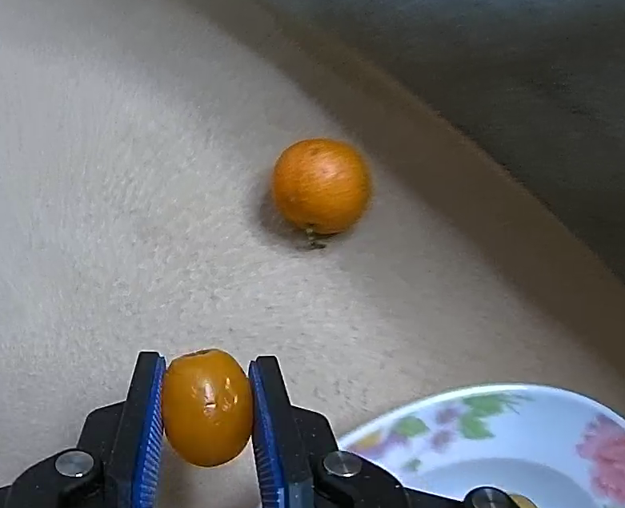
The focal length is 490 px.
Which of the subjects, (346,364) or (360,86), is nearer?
(346,364)

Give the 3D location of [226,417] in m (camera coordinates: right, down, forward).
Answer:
(-0.019, 0.038, 0.108)

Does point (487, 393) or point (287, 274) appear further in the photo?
point (287, 274)

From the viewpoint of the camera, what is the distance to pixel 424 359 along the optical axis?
0.176 metres

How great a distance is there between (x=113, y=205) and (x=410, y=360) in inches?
5.40

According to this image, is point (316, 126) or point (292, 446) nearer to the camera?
point (292, 446)

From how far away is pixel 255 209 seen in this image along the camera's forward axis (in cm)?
19.6

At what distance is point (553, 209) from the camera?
0.169 m

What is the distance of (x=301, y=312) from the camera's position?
0.599ft

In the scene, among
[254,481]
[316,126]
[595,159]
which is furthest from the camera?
[316,126]

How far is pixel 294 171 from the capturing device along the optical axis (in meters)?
0.169

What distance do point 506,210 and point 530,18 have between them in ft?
0.302

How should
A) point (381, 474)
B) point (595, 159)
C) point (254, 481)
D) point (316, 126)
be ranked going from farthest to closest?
point (316, 126)
point (254, 481)
point (595, 159)
point (381, 474)

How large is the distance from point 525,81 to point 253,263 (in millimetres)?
118

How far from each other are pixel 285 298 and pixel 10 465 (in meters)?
0.133

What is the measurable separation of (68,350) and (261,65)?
0.154 metres

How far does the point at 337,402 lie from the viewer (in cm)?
17.2

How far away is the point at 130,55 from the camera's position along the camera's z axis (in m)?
0.223

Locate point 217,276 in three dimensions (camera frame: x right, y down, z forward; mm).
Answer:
(-37, 8, 188)

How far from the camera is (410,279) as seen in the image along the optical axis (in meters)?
0.186

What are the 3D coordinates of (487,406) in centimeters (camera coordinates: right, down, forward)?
(5.7, 4.7, 14.4)

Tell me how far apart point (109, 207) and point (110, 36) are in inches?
4.06

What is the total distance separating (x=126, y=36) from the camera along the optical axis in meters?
0.227
